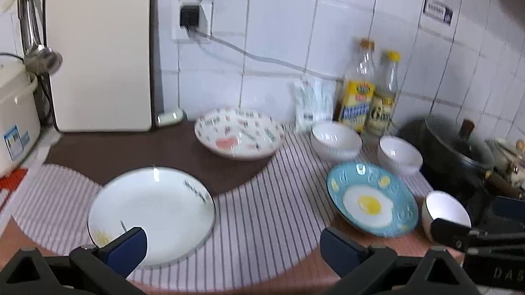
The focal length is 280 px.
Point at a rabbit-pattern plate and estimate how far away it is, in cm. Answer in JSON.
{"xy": [239, 133], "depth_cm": 64.0}
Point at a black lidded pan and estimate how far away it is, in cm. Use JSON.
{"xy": [459, 155], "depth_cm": 48.6}
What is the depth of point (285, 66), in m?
0.62
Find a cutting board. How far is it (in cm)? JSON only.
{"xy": [100, 55], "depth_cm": 52.5}
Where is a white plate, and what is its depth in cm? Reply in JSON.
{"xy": [154, 213], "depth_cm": 44.1}
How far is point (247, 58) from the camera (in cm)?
60.2
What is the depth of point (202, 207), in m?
0.44
